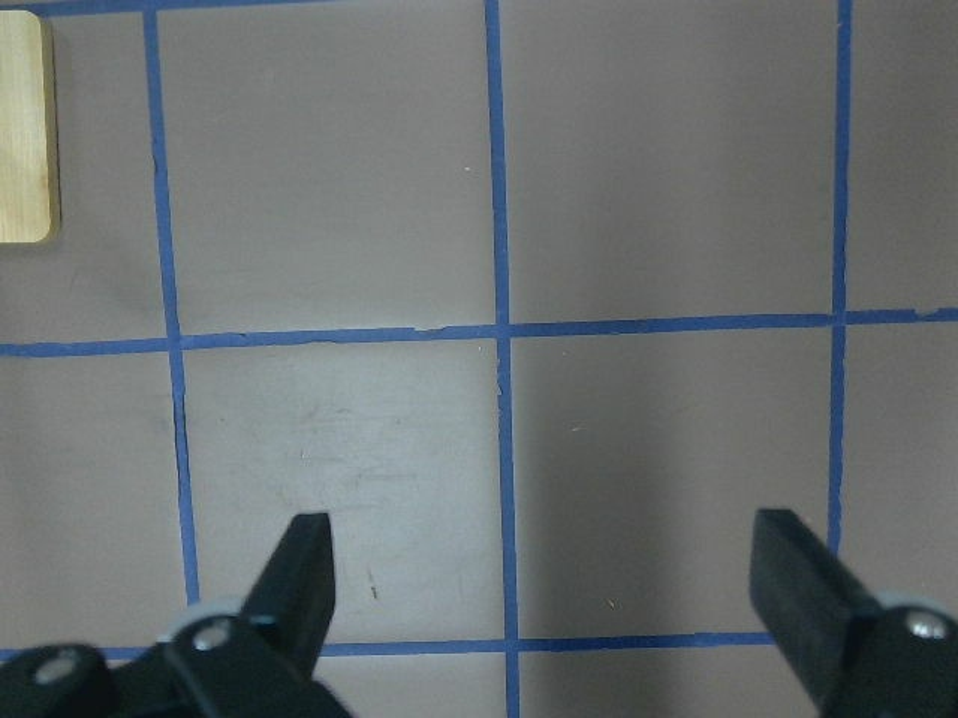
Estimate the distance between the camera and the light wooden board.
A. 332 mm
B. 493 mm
B
